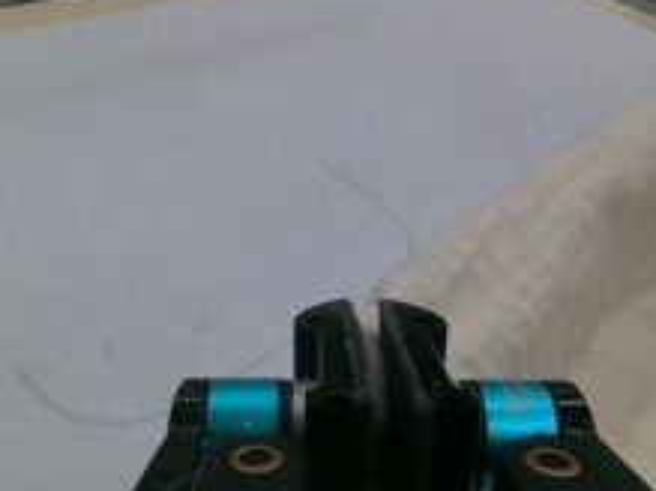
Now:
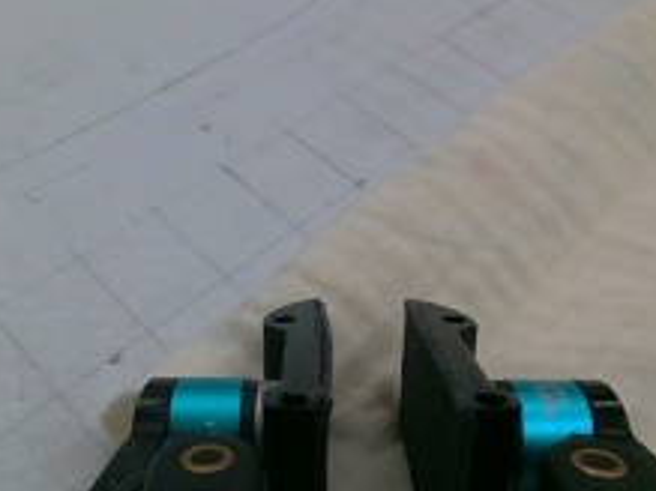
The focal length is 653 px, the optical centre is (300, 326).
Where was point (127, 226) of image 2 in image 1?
hidden
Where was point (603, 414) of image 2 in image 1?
on the gripper
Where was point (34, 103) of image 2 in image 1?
[190, 346]
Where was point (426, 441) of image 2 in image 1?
on the gripper
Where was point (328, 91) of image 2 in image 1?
hidden
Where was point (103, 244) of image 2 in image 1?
hidden
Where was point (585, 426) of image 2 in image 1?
on the gripper
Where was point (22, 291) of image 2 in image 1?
out of view
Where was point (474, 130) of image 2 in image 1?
hidden
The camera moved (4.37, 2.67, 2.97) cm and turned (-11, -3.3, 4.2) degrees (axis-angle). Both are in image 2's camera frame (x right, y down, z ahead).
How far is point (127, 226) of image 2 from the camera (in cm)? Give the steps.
Match in image 1: hidden, so can't triangulate
Depth ≈ 14.0 cm
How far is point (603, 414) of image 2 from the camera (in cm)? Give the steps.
Match in image 1: it moves with the camera, so can't triangulate
Depth ≈ 7.9 cm
